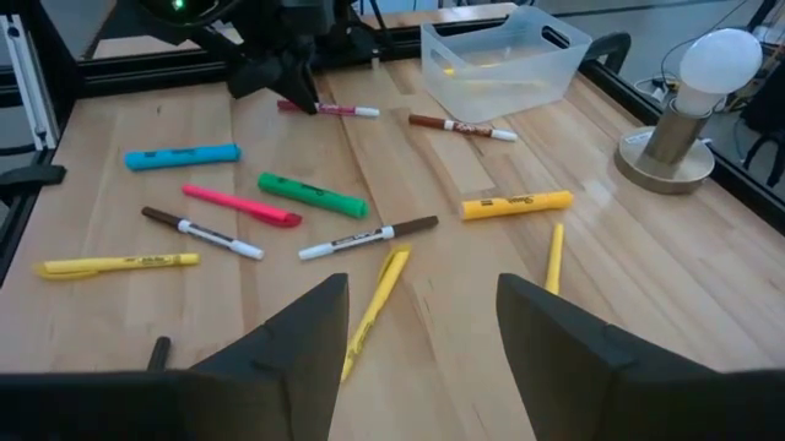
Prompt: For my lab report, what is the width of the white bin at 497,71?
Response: 8.3 in

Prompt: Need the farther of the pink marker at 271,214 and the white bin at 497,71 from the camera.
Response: the white bin

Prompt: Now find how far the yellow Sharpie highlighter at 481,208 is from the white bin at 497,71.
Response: 7.5 in

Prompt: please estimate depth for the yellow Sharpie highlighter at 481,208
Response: 15.5 in

